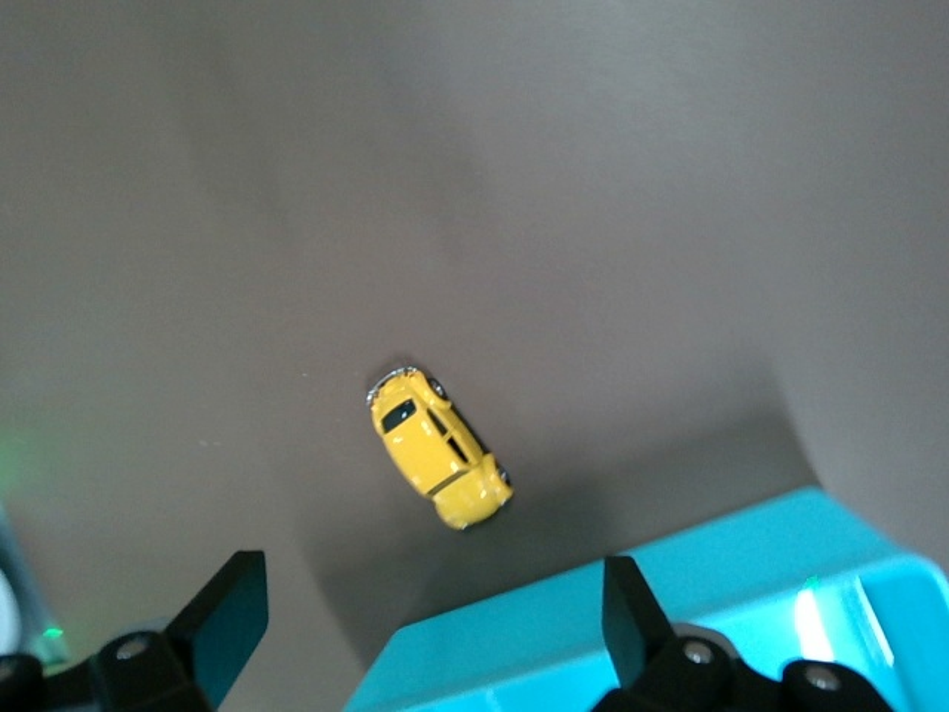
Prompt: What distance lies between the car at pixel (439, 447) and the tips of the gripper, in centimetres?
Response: 18 cm.

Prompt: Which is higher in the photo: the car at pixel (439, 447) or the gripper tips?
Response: The car at pixel (439, 447).

